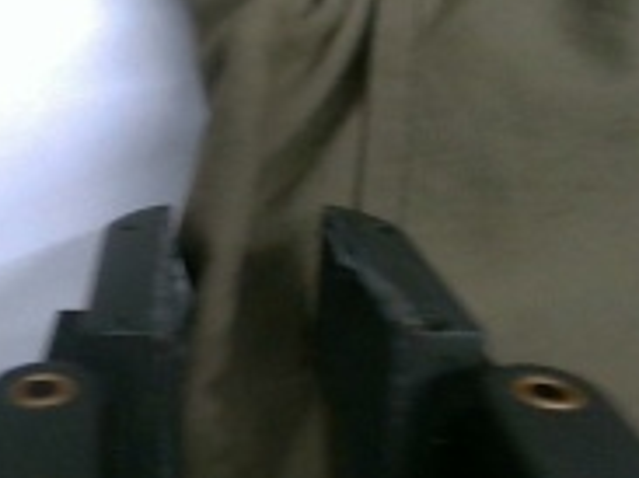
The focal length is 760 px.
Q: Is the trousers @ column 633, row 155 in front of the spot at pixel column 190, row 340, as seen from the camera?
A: No
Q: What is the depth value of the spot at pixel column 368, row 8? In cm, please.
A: 11.4
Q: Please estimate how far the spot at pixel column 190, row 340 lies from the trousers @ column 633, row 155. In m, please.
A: 0.069
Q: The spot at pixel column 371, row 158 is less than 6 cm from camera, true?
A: No
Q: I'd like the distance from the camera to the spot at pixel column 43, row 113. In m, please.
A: 0.129
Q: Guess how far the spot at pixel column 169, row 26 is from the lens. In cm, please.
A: 14.6
